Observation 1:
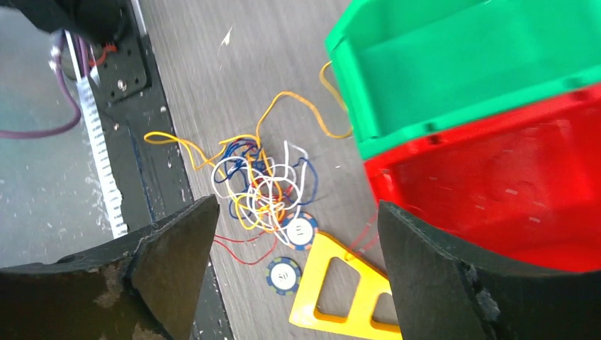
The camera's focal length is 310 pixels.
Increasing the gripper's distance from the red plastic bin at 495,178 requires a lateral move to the left.
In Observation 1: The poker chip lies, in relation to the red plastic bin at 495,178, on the left side of it in the image.
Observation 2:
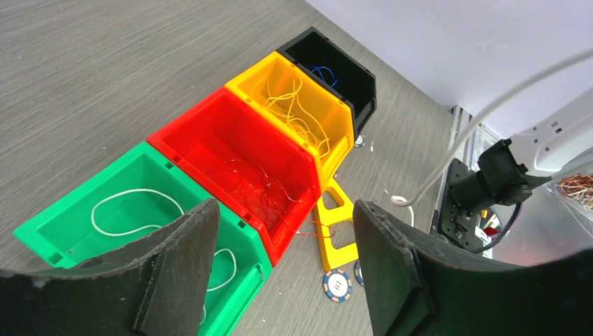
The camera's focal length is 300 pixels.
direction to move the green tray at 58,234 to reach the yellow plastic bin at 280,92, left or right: right
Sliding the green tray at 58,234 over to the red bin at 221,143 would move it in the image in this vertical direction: up.
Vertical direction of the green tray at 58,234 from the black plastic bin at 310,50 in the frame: down
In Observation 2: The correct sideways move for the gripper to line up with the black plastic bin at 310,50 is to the right.
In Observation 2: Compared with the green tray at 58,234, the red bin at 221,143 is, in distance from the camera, farther.
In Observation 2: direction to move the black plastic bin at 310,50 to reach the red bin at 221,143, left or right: left
